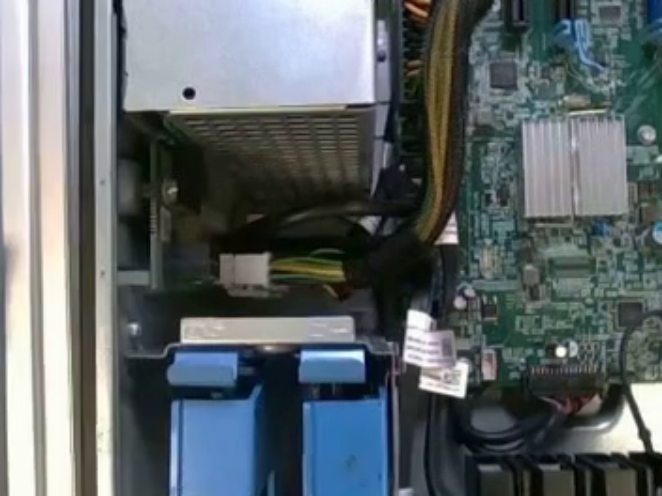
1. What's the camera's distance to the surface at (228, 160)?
Approximately 239 mm
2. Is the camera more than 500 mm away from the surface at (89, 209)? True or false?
False
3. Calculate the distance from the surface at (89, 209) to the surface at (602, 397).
Approximately 248 mm
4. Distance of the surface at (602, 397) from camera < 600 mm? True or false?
True
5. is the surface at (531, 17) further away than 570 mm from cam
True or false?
False
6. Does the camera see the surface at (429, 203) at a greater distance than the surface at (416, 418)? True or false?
False
